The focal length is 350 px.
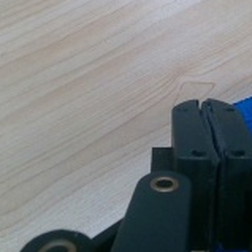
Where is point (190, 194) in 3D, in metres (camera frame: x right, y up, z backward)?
(0.013, -0.014, -0.070)

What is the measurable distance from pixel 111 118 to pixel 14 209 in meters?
0.071

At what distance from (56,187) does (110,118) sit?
0.163 feet

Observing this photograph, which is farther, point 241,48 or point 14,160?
point 241,48

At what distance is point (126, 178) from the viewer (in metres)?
0.190

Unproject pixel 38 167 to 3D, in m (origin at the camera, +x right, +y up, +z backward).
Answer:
(-0.047, -0.022, -0.198)

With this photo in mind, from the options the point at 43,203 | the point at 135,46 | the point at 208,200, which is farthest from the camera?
the point at 135,46

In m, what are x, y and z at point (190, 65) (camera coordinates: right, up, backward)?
(0.043, 0.039, -0.221)

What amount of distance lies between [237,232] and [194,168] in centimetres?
1.8

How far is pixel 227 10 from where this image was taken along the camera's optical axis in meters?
0.240

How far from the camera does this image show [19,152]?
202mm

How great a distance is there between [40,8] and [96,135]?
0.113 m

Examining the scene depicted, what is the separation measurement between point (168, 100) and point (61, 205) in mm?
86

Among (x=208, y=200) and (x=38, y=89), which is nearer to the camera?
(x=208, y=200)

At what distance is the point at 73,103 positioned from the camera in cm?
21.4

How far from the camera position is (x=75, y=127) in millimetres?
207

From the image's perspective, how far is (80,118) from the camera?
0.209 metres

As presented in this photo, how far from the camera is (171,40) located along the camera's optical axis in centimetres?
23.1

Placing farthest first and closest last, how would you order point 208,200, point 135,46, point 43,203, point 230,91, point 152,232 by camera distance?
point 135,46, point 230,91, point 43,203, point 208,200, point 152,232

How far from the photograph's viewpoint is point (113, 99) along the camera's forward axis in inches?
8.41

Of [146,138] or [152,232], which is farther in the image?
[146,138]

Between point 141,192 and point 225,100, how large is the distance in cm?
15.0

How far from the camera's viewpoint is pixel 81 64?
0.228 m
